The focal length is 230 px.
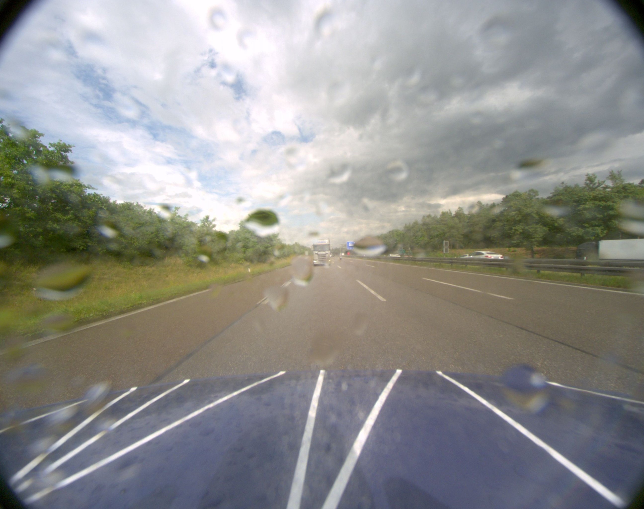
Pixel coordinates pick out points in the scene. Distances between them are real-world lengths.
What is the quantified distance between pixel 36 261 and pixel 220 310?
11707 millimetres

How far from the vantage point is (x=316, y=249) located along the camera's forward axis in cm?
3256

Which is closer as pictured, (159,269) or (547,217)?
(159,269)

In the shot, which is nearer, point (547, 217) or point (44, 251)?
point (44, 251)

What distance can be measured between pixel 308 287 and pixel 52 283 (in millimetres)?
11948

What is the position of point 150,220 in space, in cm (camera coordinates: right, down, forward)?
(-1502, -320, 1968)

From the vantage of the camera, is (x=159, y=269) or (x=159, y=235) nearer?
(x=159, y=269)

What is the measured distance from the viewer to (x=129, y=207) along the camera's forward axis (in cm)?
1844

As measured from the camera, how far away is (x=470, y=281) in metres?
12.0

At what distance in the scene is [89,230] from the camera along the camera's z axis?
13791 millimetres

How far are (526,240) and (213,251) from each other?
60779mm

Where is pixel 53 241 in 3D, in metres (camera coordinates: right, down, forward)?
(-14.23, -0.81, 11.94)

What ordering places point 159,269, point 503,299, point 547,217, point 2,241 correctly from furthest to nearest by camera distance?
1. point 547,217
2. point 159,269
3. point 2,241
4. point 503,299

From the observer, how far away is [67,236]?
12811mm

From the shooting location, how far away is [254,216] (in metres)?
42.9

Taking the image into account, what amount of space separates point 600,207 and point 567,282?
1926 inches

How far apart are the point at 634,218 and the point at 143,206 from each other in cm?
6765

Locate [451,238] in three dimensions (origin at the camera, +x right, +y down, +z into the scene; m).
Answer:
(43.92, -6.27, 77.65)

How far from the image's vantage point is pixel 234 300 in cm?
877

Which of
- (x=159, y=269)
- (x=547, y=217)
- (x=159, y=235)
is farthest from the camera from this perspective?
(x=547, y=217)

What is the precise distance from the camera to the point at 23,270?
10.5 metres

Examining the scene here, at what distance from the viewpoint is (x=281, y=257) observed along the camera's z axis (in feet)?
219

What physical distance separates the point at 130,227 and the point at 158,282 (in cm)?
449
